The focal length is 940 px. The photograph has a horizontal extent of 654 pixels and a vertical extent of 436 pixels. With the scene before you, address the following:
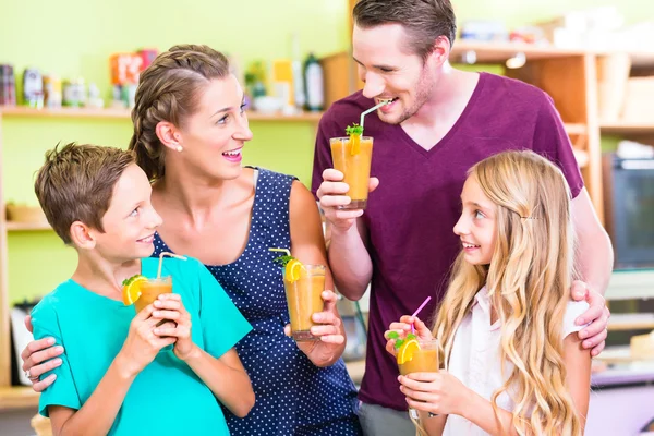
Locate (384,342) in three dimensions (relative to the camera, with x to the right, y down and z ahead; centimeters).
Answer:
(15, 34, 253)

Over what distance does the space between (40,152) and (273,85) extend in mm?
1409

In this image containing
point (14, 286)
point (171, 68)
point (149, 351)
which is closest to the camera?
point (149, 351)

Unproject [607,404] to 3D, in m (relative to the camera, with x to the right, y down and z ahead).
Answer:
(0.84, 0.56, 2.80)

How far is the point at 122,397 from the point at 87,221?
1.33 ft

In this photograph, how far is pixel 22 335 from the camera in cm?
481

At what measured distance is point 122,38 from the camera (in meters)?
5.49

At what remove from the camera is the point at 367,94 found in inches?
95.0

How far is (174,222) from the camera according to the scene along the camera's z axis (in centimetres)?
249

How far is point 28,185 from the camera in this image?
5258 mm

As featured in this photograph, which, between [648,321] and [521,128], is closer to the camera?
[521,128]

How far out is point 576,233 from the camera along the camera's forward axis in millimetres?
2479

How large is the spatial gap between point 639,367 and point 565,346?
74 centimetres

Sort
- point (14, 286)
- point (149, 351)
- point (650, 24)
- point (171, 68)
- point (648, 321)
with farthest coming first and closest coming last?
point (650, 24) > point (14, 286) > point (648, 321) > point (171, 68) > point (149, 351)

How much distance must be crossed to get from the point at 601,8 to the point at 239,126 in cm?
461

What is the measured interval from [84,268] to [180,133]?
0.44 m

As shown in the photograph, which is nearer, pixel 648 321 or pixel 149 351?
pixel 149 351

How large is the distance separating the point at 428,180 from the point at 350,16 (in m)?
3.10

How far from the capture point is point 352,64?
5.60 metres

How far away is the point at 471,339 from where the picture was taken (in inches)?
92.9

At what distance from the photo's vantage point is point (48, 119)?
17.4ft

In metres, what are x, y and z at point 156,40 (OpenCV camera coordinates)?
(-1.02, -1.06, 5.59)
